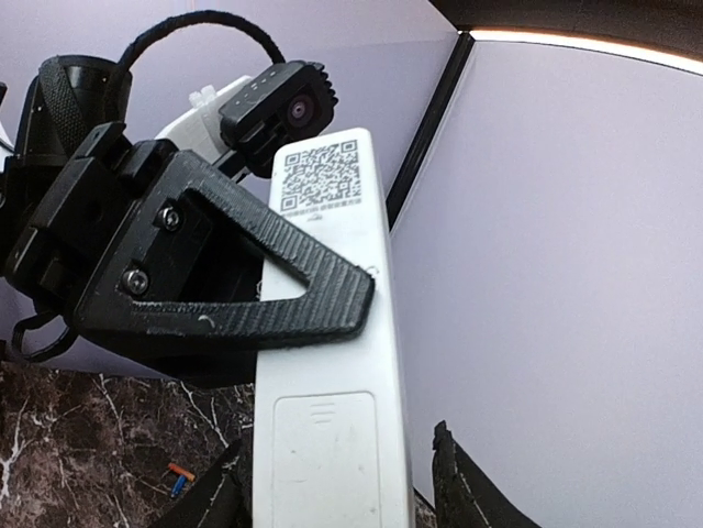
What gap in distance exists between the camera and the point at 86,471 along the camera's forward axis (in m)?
0.375

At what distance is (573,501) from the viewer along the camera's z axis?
17.76 inches

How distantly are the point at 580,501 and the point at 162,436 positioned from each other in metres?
0.689

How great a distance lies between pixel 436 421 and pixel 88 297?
71.7 cm

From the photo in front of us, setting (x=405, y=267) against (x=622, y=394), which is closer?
(x=622, y=394)

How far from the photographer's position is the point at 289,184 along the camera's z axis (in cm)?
11.1

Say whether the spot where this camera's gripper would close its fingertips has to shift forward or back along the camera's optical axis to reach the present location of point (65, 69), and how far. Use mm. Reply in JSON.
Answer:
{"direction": "forward", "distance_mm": 38}

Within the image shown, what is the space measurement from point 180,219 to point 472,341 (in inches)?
26.05

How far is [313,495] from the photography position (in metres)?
0.069

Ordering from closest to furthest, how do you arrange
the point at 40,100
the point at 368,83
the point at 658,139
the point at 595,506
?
the point at 40,100 < the point at 595,506 < the point at 658,139 < the point at 368,83

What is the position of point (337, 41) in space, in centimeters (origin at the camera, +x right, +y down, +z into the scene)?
(-0.7, -42.3, 62.8)

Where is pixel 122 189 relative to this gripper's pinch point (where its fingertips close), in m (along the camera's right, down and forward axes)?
(-0.065, -0.074, 0.003)

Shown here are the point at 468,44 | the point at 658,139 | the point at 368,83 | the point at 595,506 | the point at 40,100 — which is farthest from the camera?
the point at 468,44

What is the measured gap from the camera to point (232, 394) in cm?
70.8

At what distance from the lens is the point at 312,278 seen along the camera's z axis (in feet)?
0.281

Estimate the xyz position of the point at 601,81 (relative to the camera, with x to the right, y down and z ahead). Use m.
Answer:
(0.498, -0.350, 0.542)

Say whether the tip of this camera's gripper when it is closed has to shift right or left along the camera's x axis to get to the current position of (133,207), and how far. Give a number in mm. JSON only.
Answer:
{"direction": "left", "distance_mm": 61}

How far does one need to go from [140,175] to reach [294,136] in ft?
0.260

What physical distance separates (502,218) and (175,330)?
69.5 cm

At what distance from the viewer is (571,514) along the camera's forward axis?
1.459 feet

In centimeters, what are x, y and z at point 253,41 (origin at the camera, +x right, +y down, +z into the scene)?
(-14.5, -36.7, 53.3)

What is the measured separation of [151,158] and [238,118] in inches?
1.88

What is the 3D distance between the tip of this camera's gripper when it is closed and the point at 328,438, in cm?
2.5

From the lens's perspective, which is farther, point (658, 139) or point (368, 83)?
point (368, 83)

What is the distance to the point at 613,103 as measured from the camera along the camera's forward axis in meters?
0.523

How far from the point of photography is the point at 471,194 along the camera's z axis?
0.736 meters
